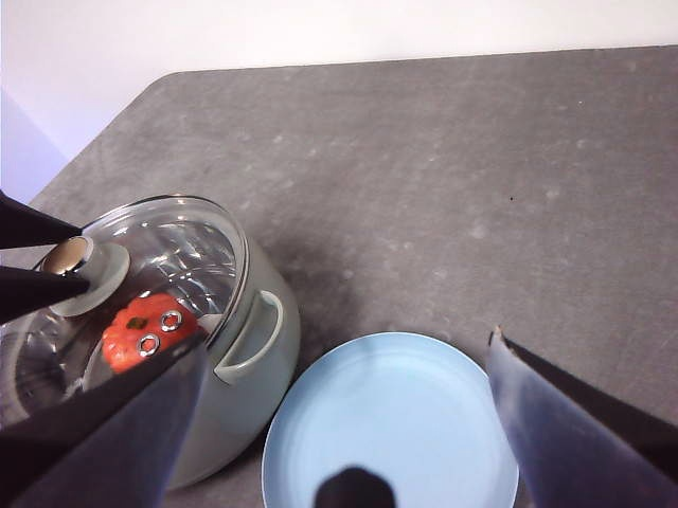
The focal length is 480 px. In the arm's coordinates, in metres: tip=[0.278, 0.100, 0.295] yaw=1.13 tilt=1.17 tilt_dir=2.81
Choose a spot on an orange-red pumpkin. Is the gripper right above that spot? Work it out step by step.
Orange-red pumpkin: at (143, 331)
Where the gripper would land: below the picture
Error right in the picture ≈ -0.218 m
Error up in the picture ≈ 0.159 m
Picture right, in the arm's axes = (cos(yaw), sin(yaw)) = (cos(1.13), sin(1.13)) = (0.427, 0.904)
Picture up, in the arm's axes = (-sin(yaw), cos(yaw)) = (-0.904, 0.427)
Move = error right × picture right + error up × picture up = -0.218 × (0.427, 0.904) + 0.159 × (-0.904, 0.427) = (-0.237, -0.129) m
Goal = tip + move = (0.278, 0.100) + (-0.237, -0.129) = (0.041, -0.029) m
Distance to move = √((-0.237)² + (-0.129)²) = 0.270 m
Lined up (within 0.02 m)? 0.270 ≥ 0.02, so no
